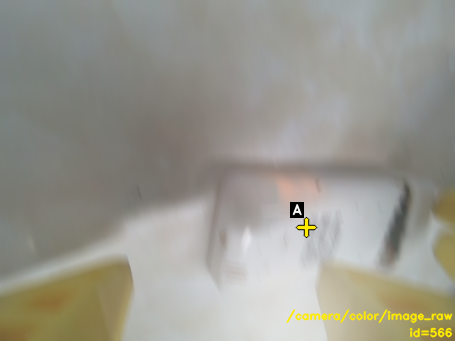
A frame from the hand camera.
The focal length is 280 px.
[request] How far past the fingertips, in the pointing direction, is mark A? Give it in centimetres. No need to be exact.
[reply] Around 3 cm.
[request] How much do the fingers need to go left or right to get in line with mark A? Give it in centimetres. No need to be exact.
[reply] 4 cm right.
